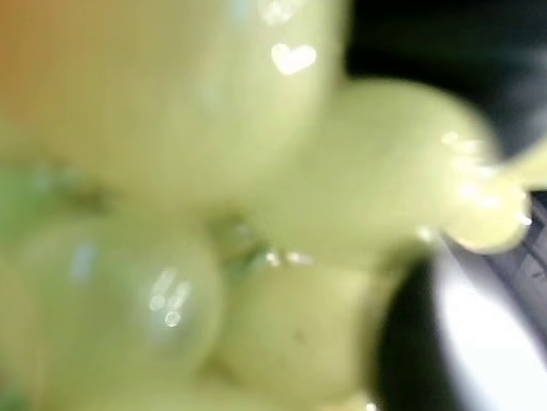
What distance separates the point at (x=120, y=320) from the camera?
about 2.9in
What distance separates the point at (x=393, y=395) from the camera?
about 1.9in
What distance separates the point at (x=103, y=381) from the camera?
about 2.8in
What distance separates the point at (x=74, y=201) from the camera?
about 3.1in
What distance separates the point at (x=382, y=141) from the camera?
about 1.9in
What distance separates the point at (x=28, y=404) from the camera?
about 2.8in
